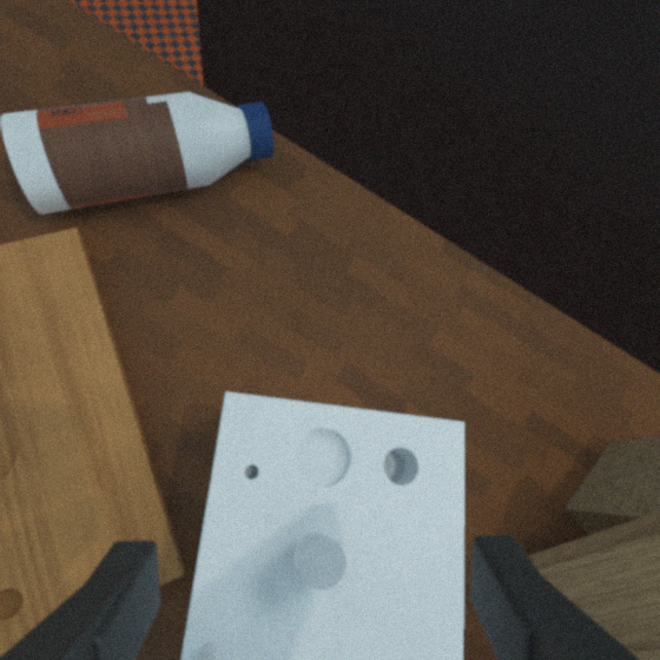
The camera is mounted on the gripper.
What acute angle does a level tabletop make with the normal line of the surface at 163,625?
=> 90 degrees
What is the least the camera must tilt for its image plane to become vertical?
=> 70 degrees
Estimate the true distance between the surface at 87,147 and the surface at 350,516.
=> 0.207m
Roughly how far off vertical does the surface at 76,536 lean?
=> 90 degrees
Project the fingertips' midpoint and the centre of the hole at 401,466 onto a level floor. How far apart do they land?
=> 0.052m
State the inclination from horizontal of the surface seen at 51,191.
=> 71 degrees
